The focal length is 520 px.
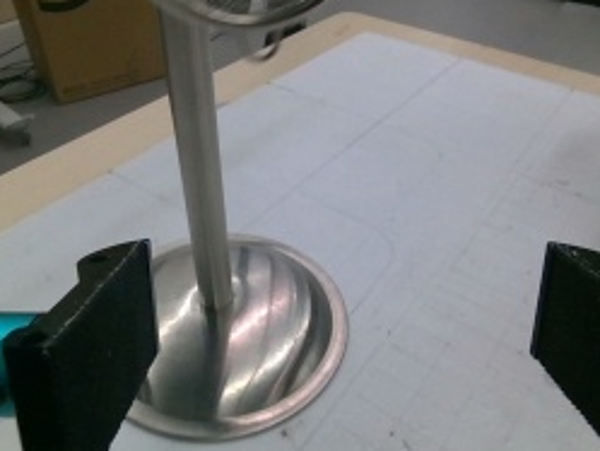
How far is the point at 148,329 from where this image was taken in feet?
0.321

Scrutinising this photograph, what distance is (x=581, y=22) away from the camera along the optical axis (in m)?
2.888

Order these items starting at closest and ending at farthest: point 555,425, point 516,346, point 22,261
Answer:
point 555,425
point 516,346
point 22,261

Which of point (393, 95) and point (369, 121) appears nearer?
point (369, 121)

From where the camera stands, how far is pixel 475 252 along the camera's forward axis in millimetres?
357

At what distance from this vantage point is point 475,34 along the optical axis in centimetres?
268.3

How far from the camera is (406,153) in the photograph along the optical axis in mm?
451

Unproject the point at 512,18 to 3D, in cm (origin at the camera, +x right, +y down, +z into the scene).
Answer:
(116.4, -113.6, 291.6)

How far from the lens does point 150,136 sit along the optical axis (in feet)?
1.508

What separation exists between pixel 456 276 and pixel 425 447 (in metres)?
0.124

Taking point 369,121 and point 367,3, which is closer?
point 369,121

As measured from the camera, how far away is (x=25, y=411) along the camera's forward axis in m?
0.065

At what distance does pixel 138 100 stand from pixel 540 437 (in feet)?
6.123

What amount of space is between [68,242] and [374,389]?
0.223 m

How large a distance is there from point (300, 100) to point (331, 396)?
12.93 inches

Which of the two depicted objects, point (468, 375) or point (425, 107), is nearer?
point (468, 375)

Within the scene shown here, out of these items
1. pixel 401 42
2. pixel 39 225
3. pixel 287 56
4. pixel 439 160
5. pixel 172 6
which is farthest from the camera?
pixel 401 42

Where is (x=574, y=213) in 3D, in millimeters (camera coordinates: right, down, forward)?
(207, -9, 396)

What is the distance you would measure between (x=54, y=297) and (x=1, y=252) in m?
0.062

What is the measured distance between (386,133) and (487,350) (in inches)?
9.44

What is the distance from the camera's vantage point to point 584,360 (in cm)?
8.9

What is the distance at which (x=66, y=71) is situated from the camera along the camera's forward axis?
1.794 metres

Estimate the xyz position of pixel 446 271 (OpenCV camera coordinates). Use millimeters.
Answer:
(96, 30, 342)
